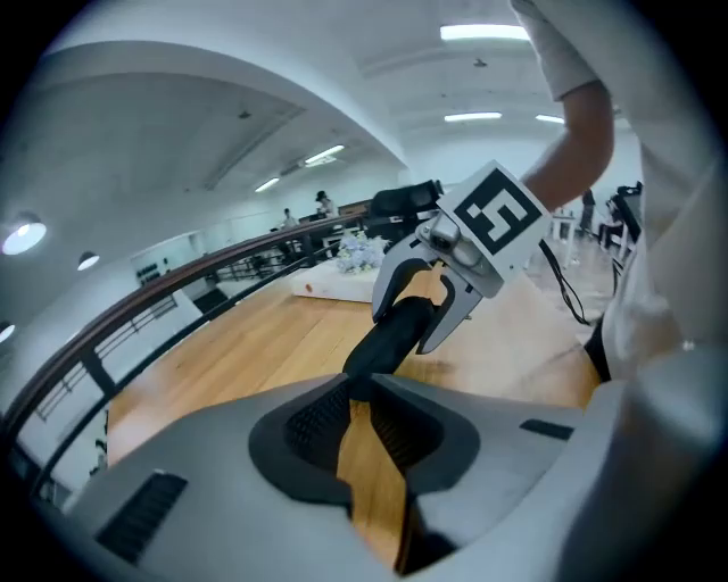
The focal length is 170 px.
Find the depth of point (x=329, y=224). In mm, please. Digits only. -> 1336
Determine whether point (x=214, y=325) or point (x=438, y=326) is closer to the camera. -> point (x=438, y=326)
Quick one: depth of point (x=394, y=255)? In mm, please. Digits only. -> 197
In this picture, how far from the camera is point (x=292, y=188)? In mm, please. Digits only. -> 5012
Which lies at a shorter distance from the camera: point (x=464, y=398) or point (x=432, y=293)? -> point (x=464, y=398)
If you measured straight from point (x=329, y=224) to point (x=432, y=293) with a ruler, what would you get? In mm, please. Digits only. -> 1148
